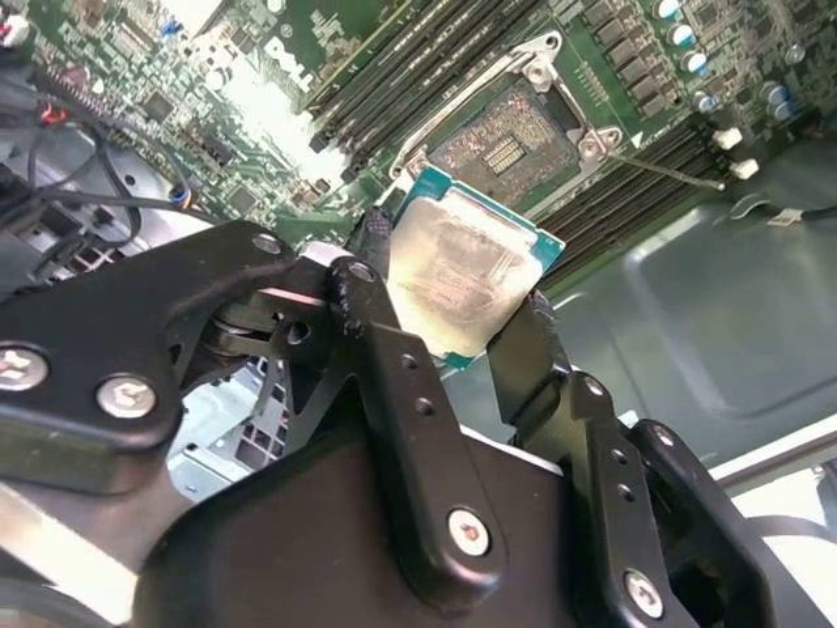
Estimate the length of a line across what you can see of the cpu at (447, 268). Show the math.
True size ≈ 4.2 cm
Opposite edges: (391, 233), (516, 310)
Size in pixels = √((516 - 391)² + (310 - 233)²) = 147 px
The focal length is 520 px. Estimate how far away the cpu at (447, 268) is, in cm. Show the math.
Depth = focal length × true size / size in pixels = 520 × 4.2 / 147 = 14.9 cm
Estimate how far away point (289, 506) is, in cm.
6.1
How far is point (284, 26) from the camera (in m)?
0.23
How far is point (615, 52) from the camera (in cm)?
23.1
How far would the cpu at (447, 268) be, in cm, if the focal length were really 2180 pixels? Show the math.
Depth = focal length × true size / size in pixels = 2180 × 4.2 / 147 = 62.3 cm
